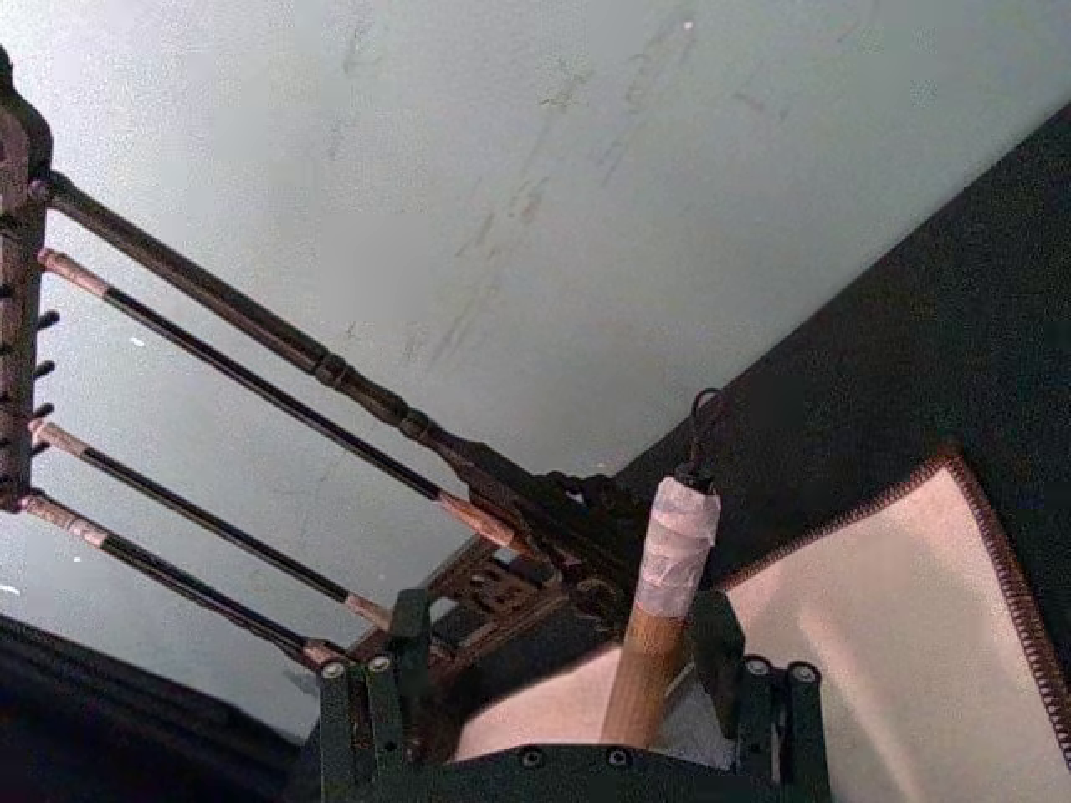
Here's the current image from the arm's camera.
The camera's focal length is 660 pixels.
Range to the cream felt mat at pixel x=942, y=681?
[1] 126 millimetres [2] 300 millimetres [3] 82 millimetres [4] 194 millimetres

[4]

